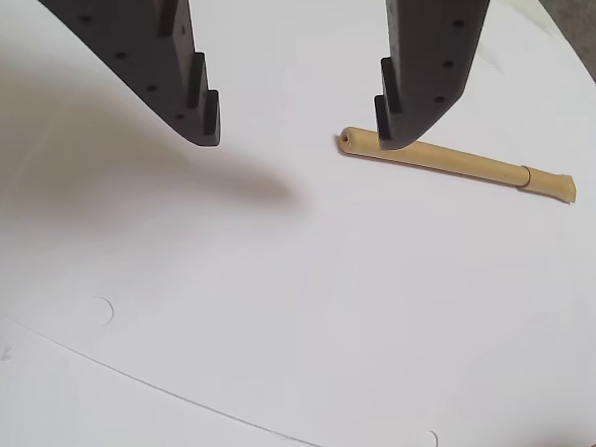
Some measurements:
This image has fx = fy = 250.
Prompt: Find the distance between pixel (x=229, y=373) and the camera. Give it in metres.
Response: I'd say 0.130 m.

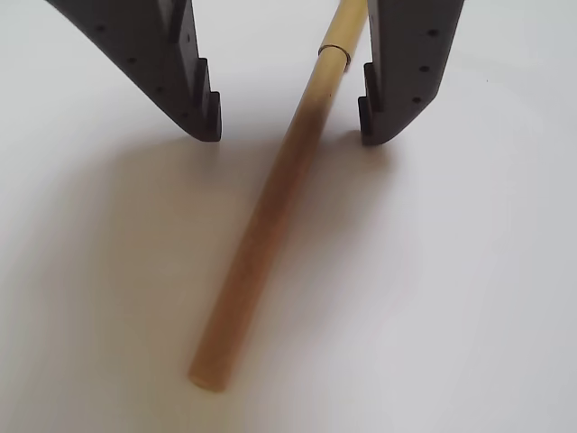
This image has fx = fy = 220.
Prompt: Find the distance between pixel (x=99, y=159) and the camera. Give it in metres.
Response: I'd say 0.096 m.

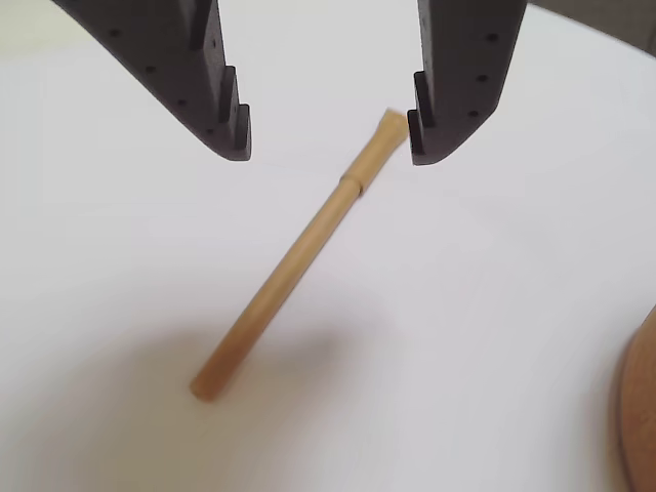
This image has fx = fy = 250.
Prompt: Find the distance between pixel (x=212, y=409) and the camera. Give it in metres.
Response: I'd say 0.182 m.

